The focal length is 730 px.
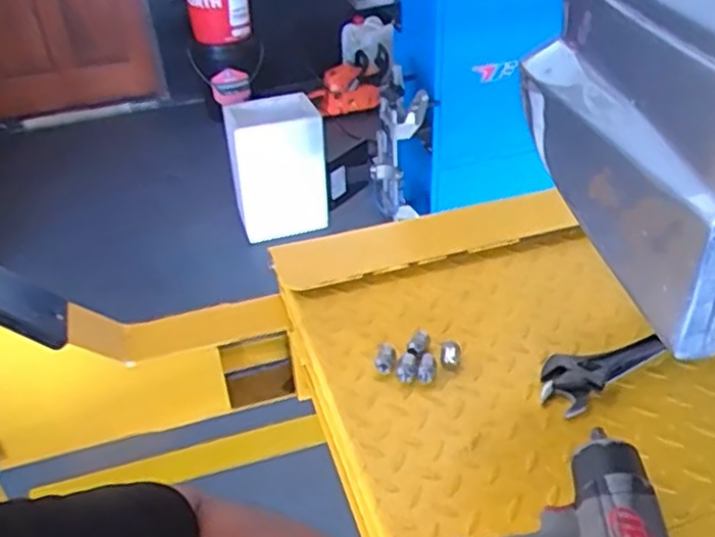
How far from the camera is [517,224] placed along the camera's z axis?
1.043m

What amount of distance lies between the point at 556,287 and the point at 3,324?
0.679 metres

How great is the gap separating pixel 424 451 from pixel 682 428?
26.8 cm

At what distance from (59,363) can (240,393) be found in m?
0.259

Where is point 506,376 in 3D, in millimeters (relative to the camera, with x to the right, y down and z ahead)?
(166, 120, 812)

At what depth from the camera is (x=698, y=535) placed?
2.151 ft

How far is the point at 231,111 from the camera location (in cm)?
246.6

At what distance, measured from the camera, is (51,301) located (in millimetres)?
899

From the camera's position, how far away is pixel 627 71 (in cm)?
68.4

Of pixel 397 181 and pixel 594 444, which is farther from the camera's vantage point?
pixel 397 181

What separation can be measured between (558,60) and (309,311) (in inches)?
16.62

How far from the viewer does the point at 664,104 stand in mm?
716

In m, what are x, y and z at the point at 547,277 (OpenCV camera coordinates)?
(0.251, 0.011, 0.961)

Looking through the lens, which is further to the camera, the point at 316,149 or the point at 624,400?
the point at 316,149

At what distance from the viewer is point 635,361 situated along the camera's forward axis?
816mm

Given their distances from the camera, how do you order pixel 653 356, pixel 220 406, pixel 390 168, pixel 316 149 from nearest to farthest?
pixel 653 356
pixel 220 406
pixel 390 168
pixel 316 149

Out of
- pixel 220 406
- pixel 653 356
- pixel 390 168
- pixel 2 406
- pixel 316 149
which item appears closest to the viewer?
pixel 653 356

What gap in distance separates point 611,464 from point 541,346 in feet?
0.754

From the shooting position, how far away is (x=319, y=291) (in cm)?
93.1

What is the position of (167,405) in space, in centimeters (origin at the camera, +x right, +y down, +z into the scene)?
(-26.1, 18.9, 100.0)

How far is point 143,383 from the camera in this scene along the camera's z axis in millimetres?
968

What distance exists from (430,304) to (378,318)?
0.232 feet

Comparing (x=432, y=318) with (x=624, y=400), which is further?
(x=432, y=318)
